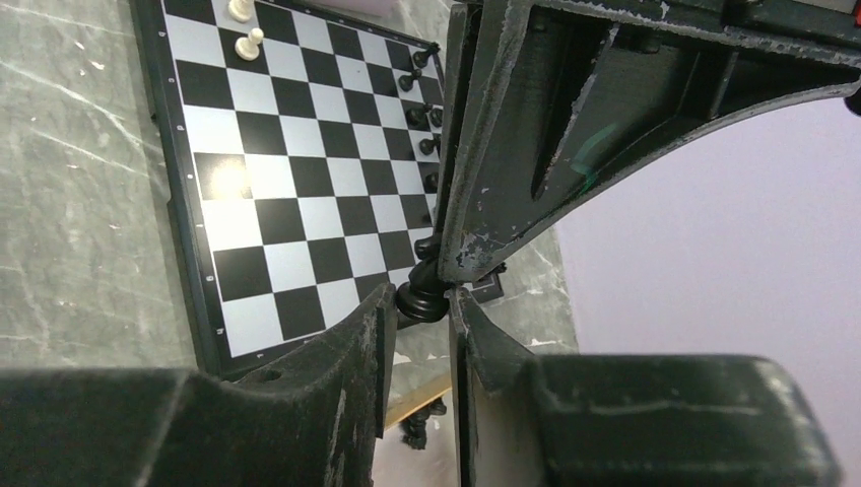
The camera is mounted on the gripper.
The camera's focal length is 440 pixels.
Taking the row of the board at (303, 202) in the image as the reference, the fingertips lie below it.
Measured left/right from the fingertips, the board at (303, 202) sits 9 cm to the left.
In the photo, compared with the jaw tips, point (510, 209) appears higher.
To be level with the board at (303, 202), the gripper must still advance 14 cm.
